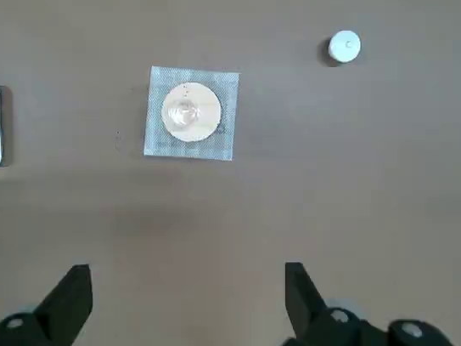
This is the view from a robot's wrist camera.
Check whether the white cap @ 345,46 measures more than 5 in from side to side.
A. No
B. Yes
A
